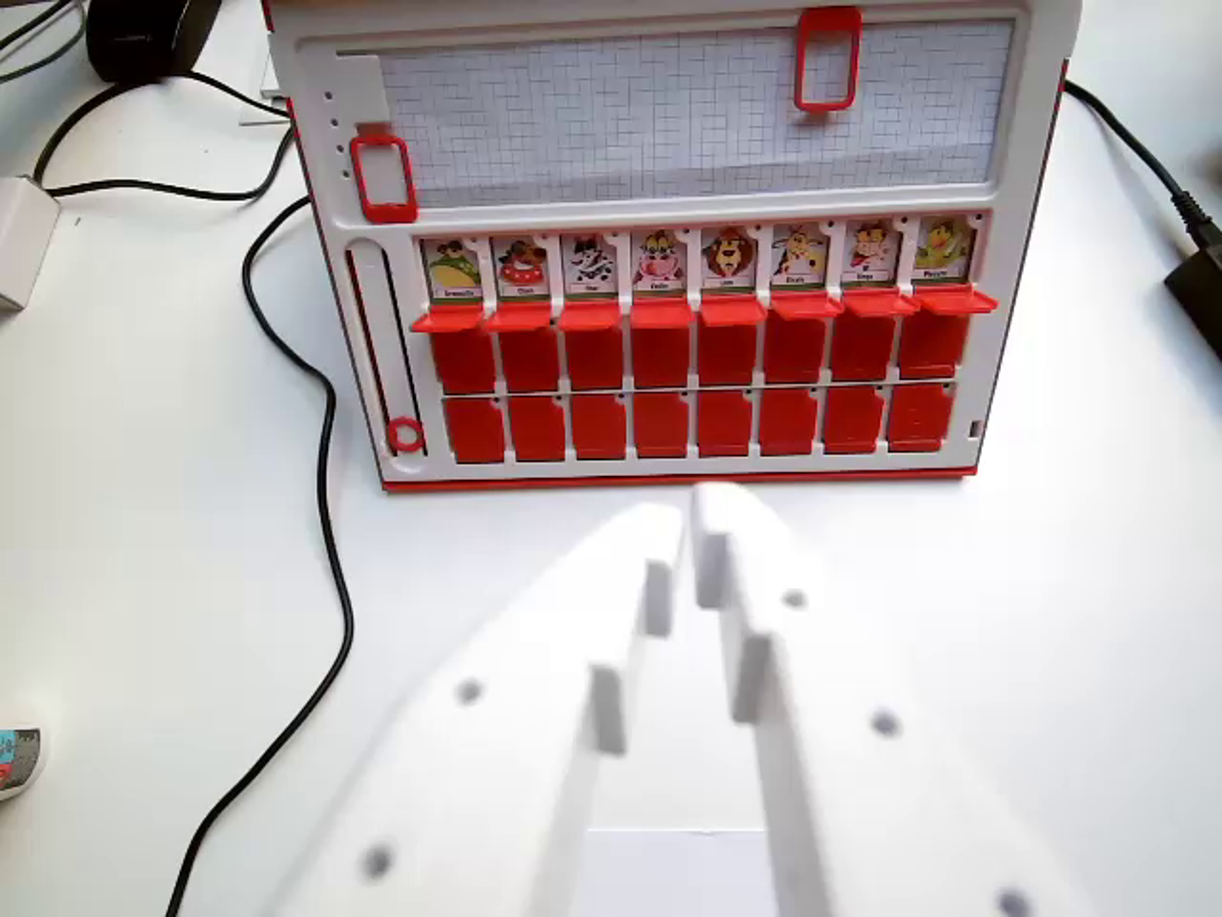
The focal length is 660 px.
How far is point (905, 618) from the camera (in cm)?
32.1
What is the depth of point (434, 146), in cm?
26.7
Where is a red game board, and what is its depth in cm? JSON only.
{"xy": [669, 249], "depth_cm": 29.1}
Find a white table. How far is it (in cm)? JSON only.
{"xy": [153, 574], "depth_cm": 33.7}
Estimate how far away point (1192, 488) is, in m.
0.342
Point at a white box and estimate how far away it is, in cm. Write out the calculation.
Pixel: (18, 237)
Endpoints: (30, 182), (30, 300)
Size in the image = 300 - 182 = 118 px
True size: about 7.2 cm
Depth = focal length * true size / size in the image = 660 * 7.2 / 118 = 40.3 cm
